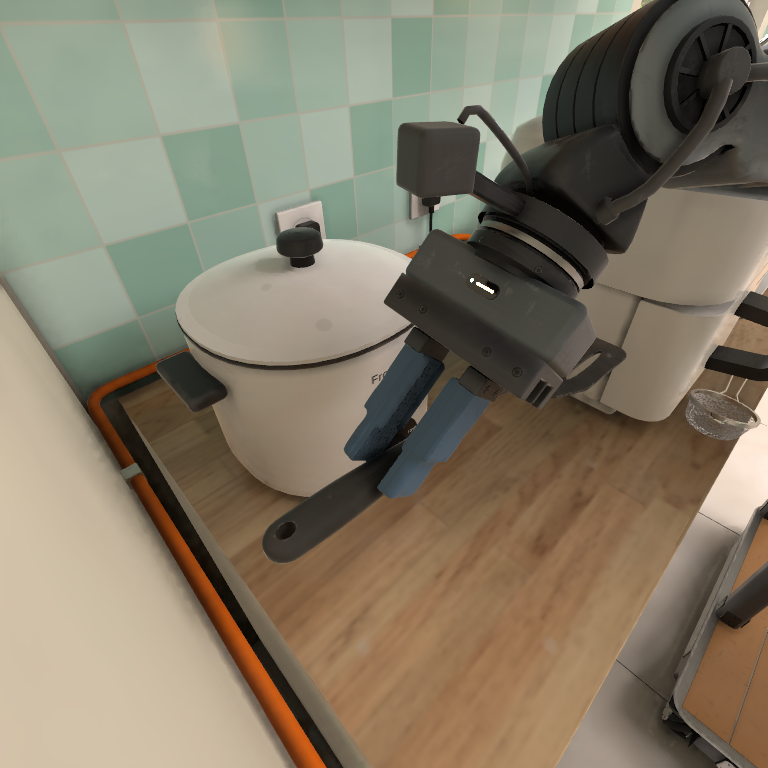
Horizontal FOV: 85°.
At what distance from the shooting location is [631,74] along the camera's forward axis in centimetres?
17.3

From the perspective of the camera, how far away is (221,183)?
0.559m

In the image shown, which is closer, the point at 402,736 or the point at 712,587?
the point at 402,736

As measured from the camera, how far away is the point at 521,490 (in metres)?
0.453

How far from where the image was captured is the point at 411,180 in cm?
15.6

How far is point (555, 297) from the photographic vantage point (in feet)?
0.614

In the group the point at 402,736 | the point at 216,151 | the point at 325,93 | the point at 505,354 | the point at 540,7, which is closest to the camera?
the point at 505,354

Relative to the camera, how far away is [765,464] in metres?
1.581

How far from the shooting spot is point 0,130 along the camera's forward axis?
0.400 meters

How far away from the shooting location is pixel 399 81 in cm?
67.6

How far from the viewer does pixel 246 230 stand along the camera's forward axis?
61.2cm

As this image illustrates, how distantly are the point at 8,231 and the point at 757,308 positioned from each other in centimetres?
79.7

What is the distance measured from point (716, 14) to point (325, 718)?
636 mm

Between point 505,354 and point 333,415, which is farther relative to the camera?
point 333,415

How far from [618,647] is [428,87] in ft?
2.701

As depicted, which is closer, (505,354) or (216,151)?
(505,354)

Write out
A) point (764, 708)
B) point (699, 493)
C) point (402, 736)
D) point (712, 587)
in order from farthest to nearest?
point (712, 587) → point (764, 708) → point (699, 493) → point (402, 736)

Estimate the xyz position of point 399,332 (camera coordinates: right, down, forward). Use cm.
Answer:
(1.3, -4.3, 35.3)

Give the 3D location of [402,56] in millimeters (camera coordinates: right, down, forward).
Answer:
(29, -514, 659)

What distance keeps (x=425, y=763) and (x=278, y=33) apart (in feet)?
2.475

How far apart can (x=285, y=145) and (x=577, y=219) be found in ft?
1.748

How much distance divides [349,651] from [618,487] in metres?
0.320

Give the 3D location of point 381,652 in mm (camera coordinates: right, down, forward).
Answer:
(-2, 217, 339)
